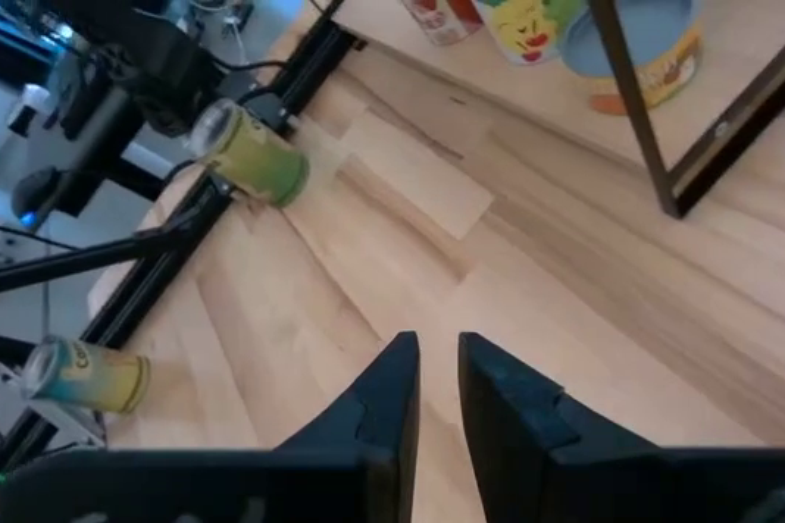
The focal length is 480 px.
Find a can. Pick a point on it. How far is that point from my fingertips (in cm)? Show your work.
Where the fingertips would meet: at (442, 349), depth ≈ 10.9 cm
Can: at (80, 373), depth ≈ 48.1 cm
Forward = object depth − fingertip depth = 48.1 − 10.9 = 37.2 cm
Right of the fingertips ≈ -33.1 cm
Down from the fingertips ≈ 8.8 cm
Straight-line distance = √(forward² + right² + down²) = √(37.2² + (-33.1)² + 8.8²) = 50.6 cm
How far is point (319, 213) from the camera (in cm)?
46.4
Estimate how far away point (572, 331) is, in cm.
27.9
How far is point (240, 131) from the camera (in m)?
0.437
